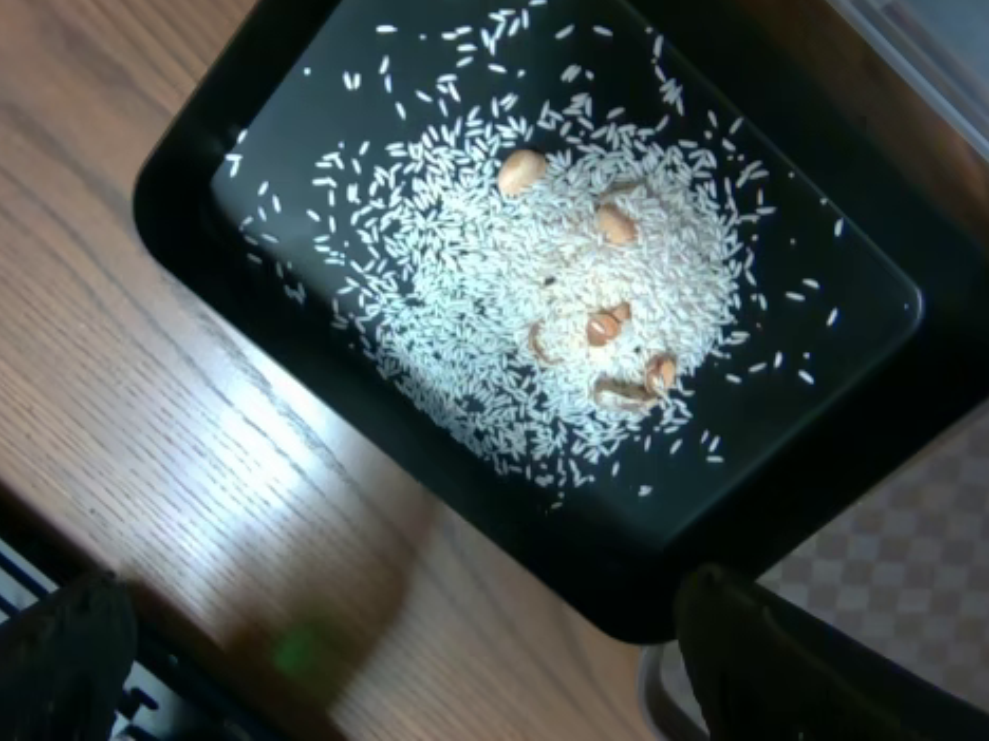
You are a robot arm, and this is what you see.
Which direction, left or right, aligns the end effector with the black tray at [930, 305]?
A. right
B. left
A. right
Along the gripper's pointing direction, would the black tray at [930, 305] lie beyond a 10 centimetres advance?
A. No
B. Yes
B. Yes
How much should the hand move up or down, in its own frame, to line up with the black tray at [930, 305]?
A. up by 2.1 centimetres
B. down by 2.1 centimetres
B. down by 2.1 centimetres
